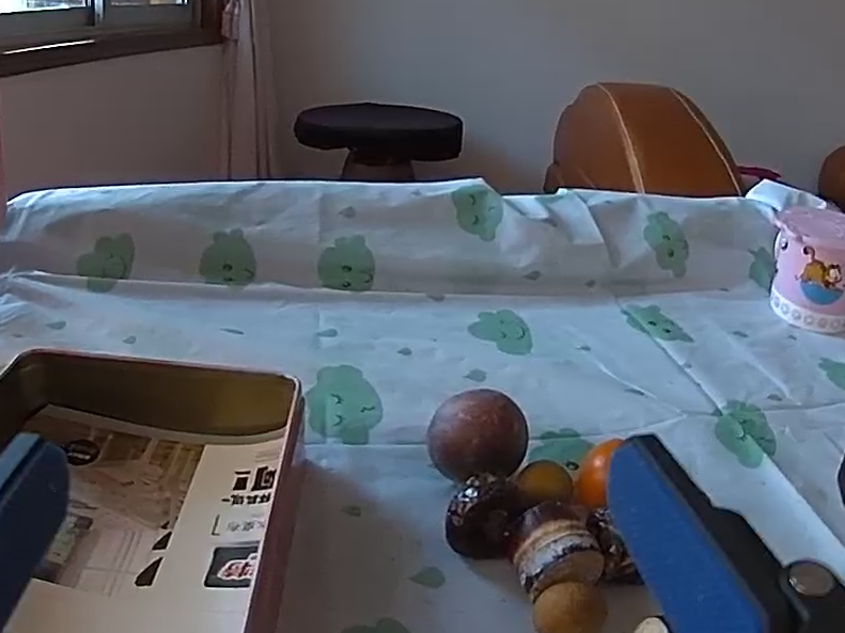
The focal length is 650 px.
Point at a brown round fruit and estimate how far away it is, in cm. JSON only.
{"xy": [474, 431], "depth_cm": 27.5}
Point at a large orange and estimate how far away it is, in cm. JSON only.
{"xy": [594, 475], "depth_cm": 26.7}
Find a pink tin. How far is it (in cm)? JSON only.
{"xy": [825, 253], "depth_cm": 41.5}
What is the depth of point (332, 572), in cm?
24.3
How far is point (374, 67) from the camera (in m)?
2.585
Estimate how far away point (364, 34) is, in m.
2.553
